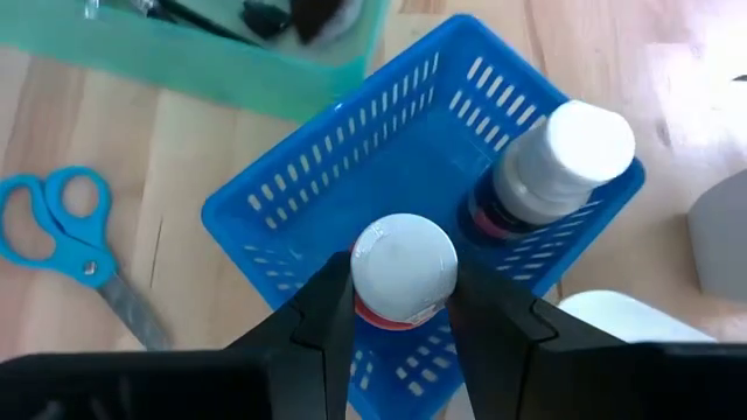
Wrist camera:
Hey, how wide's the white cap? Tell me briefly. Maybe 2.6 centimeters.
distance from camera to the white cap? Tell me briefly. Around 9.5 centimeters.
